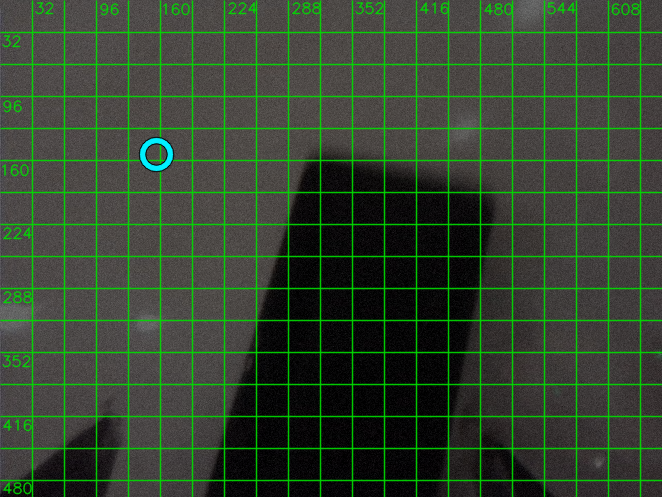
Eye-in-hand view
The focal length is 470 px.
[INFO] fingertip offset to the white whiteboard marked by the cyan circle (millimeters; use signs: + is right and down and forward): -56, -28, 96
